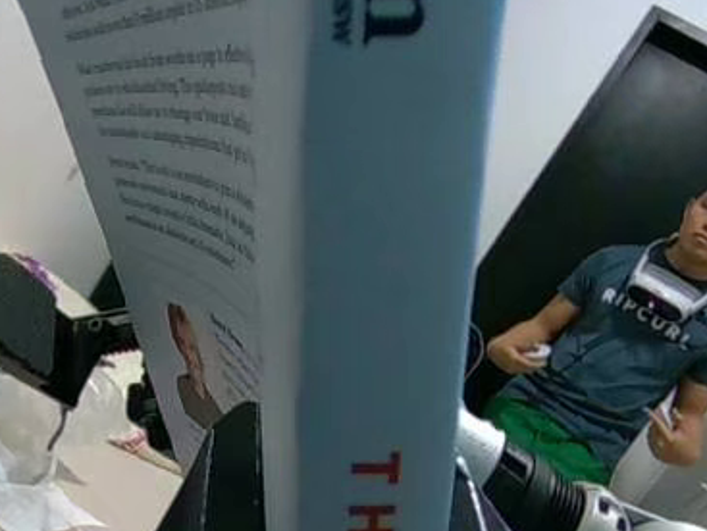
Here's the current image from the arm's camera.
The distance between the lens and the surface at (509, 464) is 0.31 m.
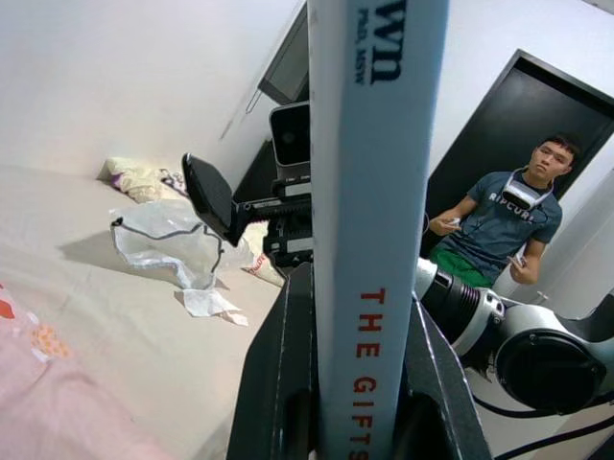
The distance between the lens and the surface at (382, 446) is 0.07 m.
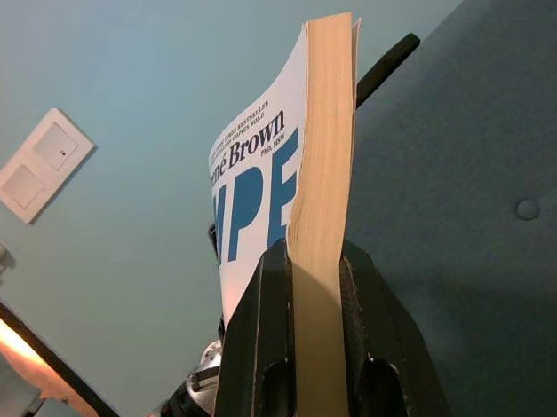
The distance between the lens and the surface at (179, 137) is 0.55 m.
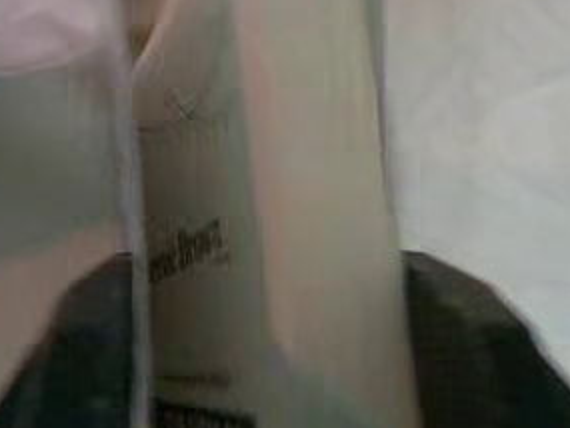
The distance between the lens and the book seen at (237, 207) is 0.10 m.
